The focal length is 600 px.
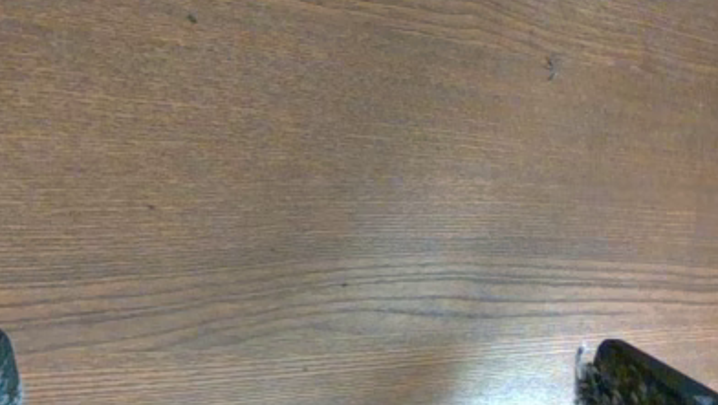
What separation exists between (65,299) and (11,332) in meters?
0.025

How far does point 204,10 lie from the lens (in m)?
0.279

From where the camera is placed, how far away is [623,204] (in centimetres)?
42.9

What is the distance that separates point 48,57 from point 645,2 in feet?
1.292

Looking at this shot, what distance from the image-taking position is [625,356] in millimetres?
92

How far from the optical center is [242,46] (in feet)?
0.949

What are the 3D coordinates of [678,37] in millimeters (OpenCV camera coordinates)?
(236, -123, 448)

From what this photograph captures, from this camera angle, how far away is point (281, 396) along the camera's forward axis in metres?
0.314

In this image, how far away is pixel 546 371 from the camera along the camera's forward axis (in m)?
0.404

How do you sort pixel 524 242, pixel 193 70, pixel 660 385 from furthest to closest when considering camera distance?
pixel 524 242
pixel 193 70
pixel 660 385

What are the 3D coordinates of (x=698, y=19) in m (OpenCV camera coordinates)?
(0.257, -0.139, 0.457)

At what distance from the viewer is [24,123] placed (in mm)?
245

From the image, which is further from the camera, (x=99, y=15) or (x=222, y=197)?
(x=222, y=197)

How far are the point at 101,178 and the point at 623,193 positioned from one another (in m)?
0.344

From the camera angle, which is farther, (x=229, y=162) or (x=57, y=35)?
(x=229, y=162)

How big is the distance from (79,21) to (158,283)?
0.126 metres

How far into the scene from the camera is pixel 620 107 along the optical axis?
0.421 metres

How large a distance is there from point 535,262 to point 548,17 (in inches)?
6.23

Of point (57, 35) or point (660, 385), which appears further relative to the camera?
point (57, 35)

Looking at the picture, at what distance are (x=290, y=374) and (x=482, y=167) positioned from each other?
16.5cm

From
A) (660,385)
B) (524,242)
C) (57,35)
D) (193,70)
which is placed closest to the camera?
(660,385)

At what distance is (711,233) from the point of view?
479 millimetres

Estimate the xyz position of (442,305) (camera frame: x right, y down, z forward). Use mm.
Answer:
(48, 60, 360)
